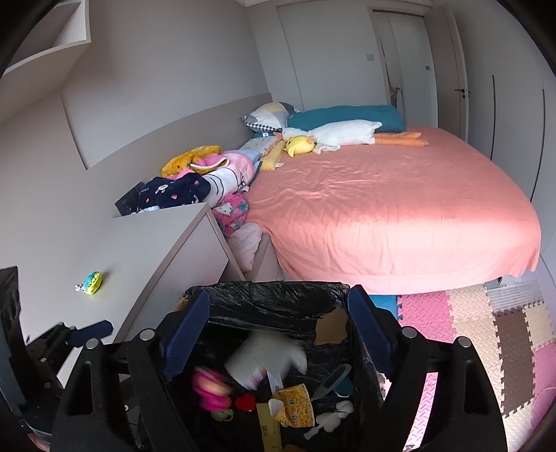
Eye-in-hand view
(1) Estimate the distance from the camera to the pink sheet seen at x=382, y=208.
Options: 51.6 cm | 76.5 cm
Solution: 76.5 cm
(2) what is distance of the black bag seen at x=263, y=296 to the camera
Options: 36.4 cm | 62.3 cm
Solution: 36.4 cm
(3) Compared with the spot at pixel x=342, y=358, is the spot at pixel x=238, y=146 farther from the camera?
Options: No | Yes
Solution: Yes
(4) Okay, the grey cabinet seen at x=156, y=243 versus the spot at pixel x=232, y=145: which one's closer to the camera?
Options: the grey cabinet seen at x=156, y=243 | the spot at pixel x=232, y=145
Solution: the grey cabinet seen at x=156, y=243
(5) From this vantage point, how far off is the spot at pixel x=267, y=131?
Options: 170.1 cm | 90.3 cm
Solution: 170.1 cm
